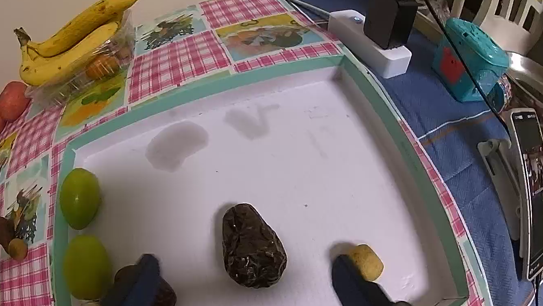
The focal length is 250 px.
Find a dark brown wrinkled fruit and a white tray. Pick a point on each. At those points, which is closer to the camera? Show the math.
Dark brown wrinkled fruit: pixel (252, 249), depth ≈ 13.5 cm
White tray: pixel (300, 146), depth ≈ 19.5 cm
Comparison: 13.5 < 19.5
Closer: dark brown wrinkled fruit
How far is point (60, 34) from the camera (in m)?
0.232
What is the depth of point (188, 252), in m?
0.172
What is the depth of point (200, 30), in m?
0.308
